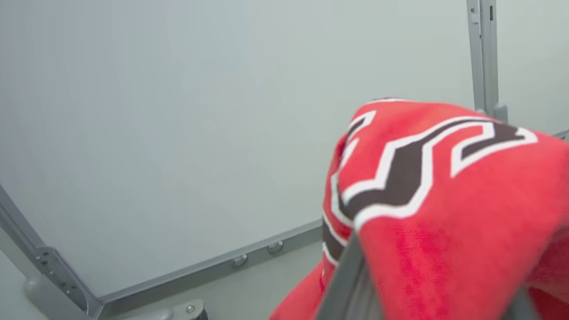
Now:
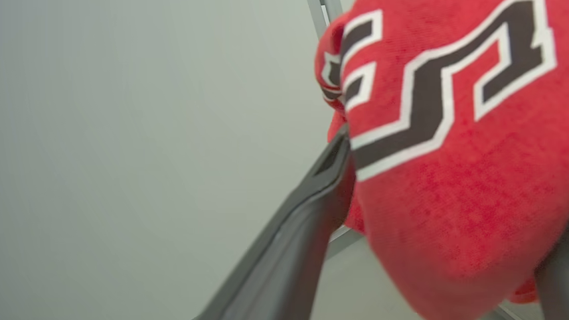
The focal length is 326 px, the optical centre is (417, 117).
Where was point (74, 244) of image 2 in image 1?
[228, 141]
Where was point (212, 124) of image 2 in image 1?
[351, 51]
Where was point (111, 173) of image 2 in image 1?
[264, 83]
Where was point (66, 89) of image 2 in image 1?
out of view
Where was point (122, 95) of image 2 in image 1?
[279, 10]
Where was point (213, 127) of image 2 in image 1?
[352, 54]
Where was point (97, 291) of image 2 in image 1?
[242, 185]
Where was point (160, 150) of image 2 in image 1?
[305, 69]
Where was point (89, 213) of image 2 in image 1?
[243, 116]
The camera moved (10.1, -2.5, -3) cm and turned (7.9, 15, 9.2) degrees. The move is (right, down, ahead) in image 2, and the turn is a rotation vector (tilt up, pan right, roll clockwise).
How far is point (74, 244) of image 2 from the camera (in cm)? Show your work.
Match in image 1: (228, 141)
Lens distortion: too large to triangulate
Estimated depth ≈ 54.5 cm
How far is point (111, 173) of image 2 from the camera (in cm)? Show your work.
Match in image 1: (264, 83)
Lens distortion: too large to triangulate
Estimated depth ≈ 57.1 cm
